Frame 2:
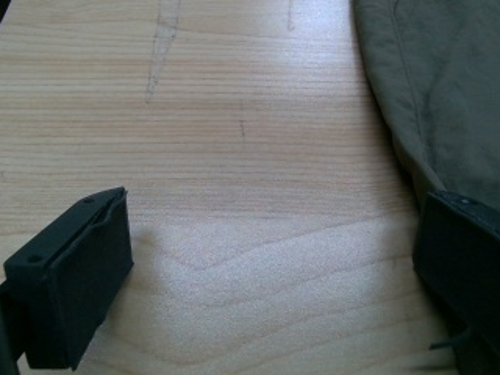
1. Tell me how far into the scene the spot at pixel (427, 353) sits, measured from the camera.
~9 cm.
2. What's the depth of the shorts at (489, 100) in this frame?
~12 cm.
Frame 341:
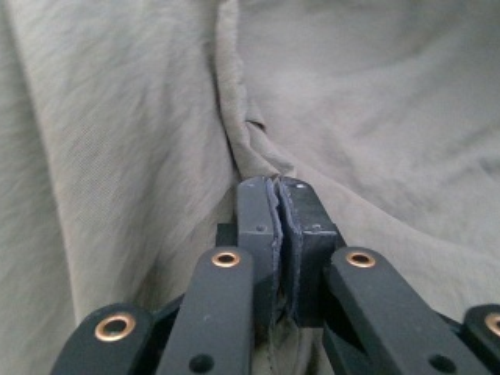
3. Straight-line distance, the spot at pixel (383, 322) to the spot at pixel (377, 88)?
~16 cm.
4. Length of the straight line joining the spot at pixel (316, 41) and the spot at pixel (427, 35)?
~6 cm.
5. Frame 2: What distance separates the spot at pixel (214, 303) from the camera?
~9 cm.
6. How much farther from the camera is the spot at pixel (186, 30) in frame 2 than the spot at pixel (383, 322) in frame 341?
9 cm.
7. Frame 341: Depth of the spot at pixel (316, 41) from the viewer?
~19 cm.
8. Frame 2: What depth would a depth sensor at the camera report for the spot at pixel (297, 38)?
~15 cm.
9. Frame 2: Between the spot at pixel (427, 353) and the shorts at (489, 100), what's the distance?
~9 cm.
